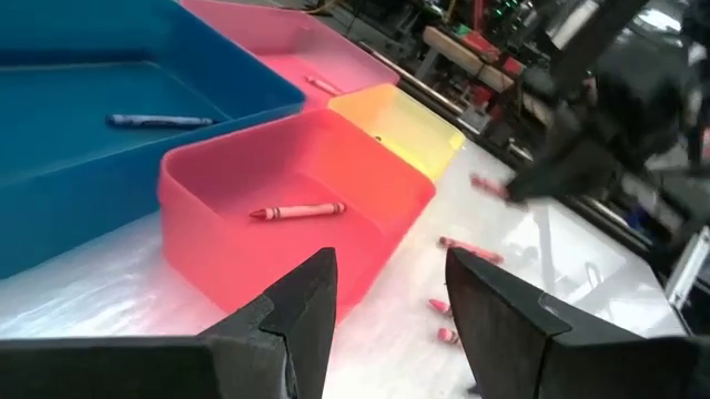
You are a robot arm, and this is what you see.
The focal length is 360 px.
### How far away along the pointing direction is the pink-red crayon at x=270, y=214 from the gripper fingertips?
16.8 cm.

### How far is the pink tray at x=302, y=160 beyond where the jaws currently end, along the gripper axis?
24.4 cm.

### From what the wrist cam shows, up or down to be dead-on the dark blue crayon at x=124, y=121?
Up.

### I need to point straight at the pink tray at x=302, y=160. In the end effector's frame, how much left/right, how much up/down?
Left by 6.5 cm / down by 2.4 cm.

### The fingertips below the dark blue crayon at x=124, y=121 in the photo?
Yes.

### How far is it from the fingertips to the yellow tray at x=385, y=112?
43.6 cm.

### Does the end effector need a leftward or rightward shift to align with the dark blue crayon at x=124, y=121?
Left.

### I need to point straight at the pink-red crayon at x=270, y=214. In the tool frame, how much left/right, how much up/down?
Left by 8.1 cm / down by 5.0 cm.

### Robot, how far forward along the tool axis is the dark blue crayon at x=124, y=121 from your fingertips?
20.5 cm.

